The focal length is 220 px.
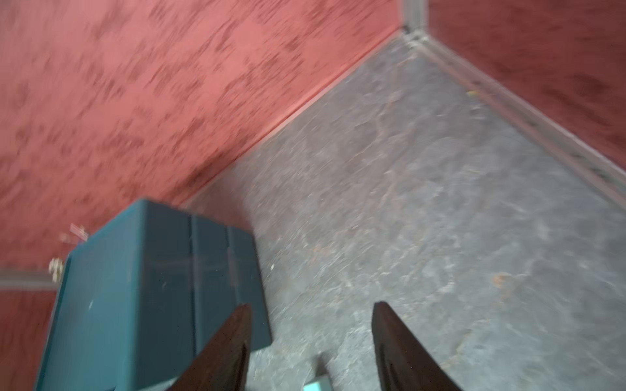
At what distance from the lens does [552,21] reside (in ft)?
0.880

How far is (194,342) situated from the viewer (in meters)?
0.269

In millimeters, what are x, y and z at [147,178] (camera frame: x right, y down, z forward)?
(-407, -33, 551)

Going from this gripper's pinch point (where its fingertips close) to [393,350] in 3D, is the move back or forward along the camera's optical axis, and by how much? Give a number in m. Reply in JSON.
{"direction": "back", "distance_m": 0.021}

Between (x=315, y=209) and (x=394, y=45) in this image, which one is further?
(x=394, y=45)

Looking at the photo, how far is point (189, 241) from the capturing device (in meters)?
0.336

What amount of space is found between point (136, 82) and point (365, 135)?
43.2 centimetres

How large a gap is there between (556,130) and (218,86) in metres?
0.569

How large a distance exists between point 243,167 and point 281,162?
120 millimetres

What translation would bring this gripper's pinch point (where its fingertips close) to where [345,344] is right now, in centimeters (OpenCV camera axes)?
(5.3, 16.3, 23.3)

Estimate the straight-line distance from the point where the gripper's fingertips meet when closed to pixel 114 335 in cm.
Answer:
26.6

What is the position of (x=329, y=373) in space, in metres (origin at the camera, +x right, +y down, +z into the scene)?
(0.029, 0.252, 0.326)

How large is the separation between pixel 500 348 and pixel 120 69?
2.180ft

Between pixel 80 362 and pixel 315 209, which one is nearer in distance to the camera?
pixel 80 362

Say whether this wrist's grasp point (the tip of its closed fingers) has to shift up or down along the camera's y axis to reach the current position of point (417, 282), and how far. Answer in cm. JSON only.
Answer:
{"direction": "down", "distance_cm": 6.9}

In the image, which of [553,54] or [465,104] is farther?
[465,104]

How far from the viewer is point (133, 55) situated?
1.201 feet

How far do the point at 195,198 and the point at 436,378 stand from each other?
667 mm

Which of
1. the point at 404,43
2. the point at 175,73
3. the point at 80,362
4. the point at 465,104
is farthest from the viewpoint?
the point at 404,43

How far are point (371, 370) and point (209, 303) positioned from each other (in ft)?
0.797

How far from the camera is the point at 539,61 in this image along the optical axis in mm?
309

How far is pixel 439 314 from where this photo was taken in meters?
0.290

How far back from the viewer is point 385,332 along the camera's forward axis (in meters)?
0.080

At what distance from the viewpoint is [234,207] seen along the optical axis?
1.763 feet

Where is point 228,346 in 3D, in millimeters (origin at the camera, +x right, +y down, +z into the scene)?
(-26, 47, 72)

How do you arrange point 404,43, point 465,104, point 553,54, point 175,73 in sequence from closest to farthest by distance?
point 553,54
point 465,104
point 175,73
point 404,43

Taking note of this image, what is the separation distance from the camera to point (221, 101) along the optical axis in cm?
48.0
